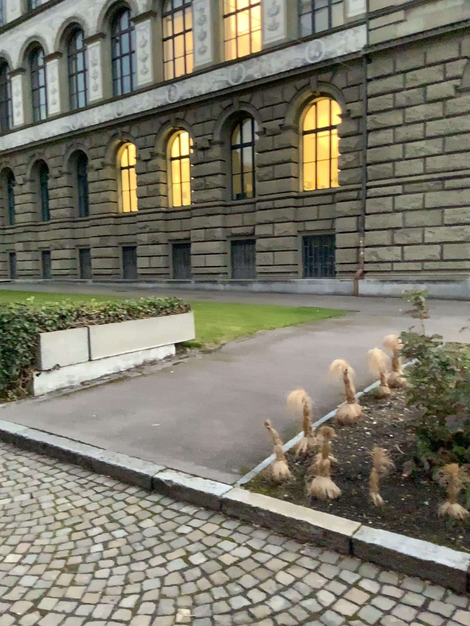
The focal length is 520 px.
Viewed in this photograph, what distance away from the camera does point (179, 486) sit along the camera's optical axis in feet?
11.3

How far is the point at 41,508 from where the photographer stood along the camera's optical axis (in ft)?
10.8

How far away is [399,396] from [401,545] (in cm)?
189

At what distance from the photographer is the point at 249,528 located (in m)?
2.94

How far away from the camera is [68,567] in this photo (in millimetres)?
2637

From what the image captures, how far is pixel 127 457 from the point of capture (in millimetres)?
3822

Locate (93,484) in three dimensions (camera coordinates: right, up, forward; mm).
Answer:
(-987, -1248, 3625)

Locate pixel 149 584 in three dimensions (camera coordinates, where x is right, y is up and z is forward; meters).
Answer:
(-0.40, -1.33, 2.48)

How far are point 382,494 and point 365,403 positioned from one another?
56.2 inches

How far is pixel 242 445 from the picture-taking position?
4.00m

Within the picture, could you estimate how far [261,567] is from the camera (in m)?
2.58

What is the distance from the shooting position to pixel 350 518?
2834mm

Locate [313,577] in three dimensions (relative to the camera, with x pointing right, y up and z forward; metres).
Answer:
(0.38, -1.30, 2.49)

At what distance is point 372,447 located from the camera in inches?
136

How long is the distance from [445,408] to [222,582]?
1.66 meters
